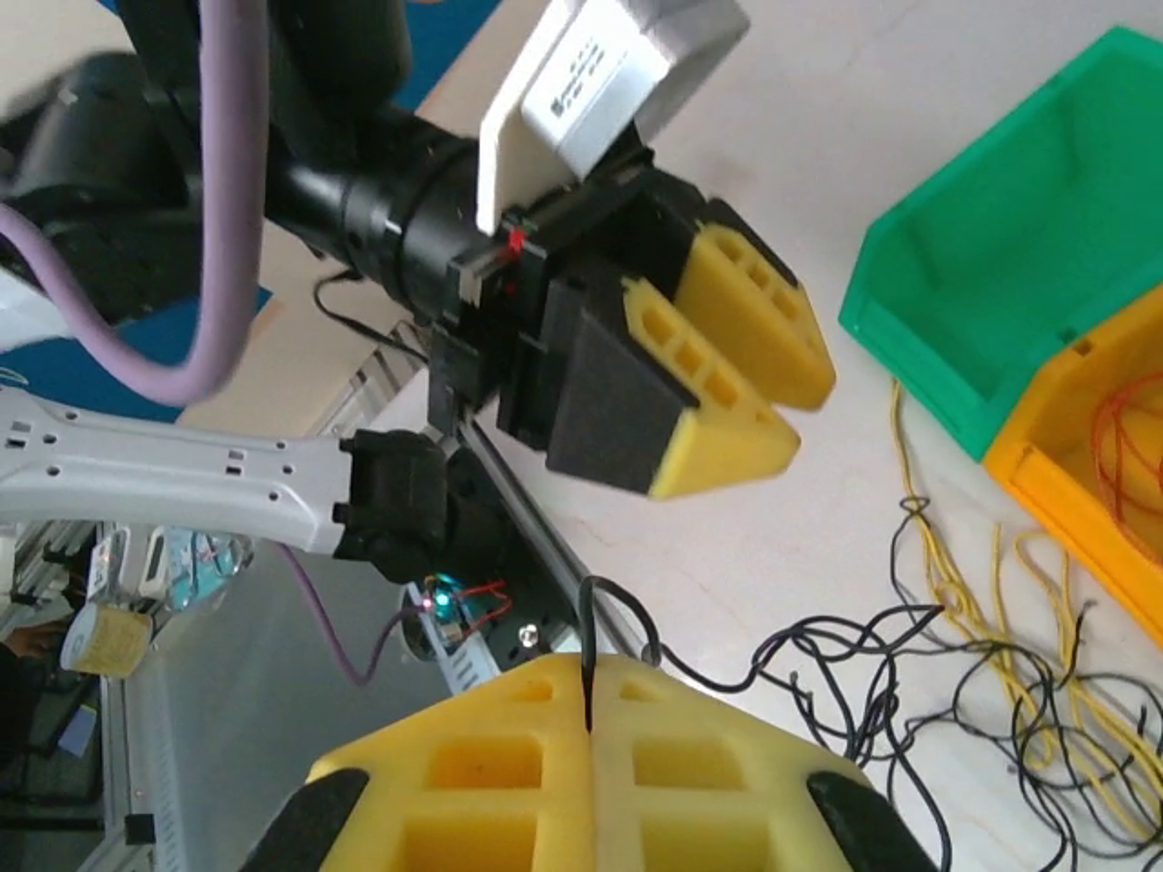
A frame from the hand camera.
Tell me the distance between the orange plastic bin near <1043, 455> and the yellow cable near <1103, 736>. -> The yellow cable near <1103, 736> lies at a distance from the orange plastic bin near <1043, 455> of about 12.3 cm.
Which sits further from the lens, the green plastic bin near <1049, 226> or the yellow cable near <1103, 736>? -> Of the yellow cable near <1103, 736> and the green plastic bin near <1049, 226>, the one farther from the camera is the green plastic bin.
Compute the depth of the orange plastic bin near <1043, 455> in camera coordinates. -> The orange plastic bin near <1043, 455> appears at a camera distance of 31.5 cm.
